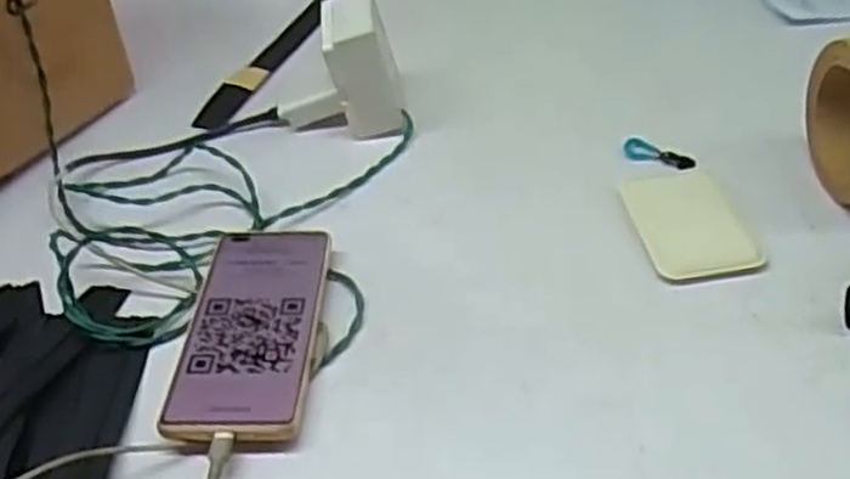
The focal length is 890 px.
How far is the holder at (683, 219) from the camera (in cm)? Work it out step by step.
Opposite edges: (619, 186), (764, 263)
Actual size across the view ≈ 10.9 cm
Size in pixels = √((764 - 619)² + (263 - 186)²) = 164 px
Depth = focal length × actual size / size in pixels = 890 × 10.9 / 164 = 59.2 cm
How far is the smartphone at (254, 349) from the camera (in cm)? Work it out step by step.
Opposite edges: (274, 232), (237, 441)
Actual size across the view ≈ 12.9 cm
Size in pixels = √((274 - 237)² + (441 - 232)²) = 212 px
Depth = focal length × actual size / size in pixels = 890 × 12.9 / 212 = 54.2 cm
